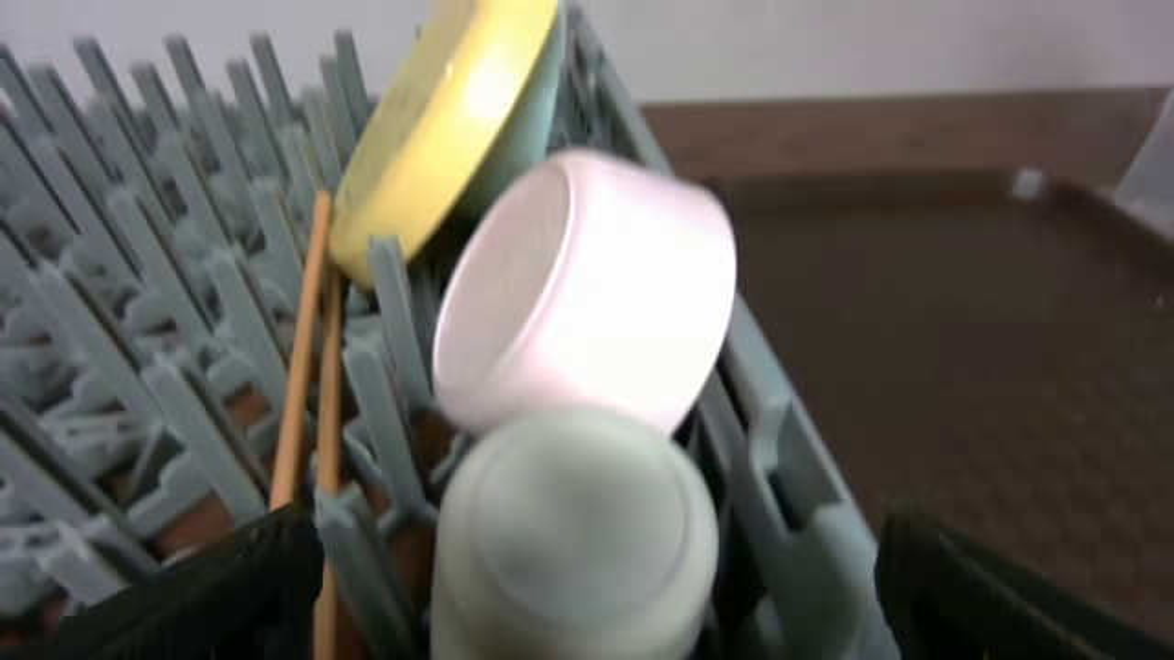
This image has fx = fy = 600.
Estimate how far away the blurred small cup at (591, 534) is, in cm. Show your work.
Actual span ≈ 5.6 cm
Endpoints: (437, 534), (716, 534)
Span in the image = 716 - 437 = 279 px
Depth = focal length * actual span / span in the image = 600 * 5.6 / 279 = 12.0 cm
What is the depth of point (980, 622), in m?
0.071
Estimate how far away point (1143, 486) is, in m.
0.245
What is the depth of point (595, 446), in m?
0.130
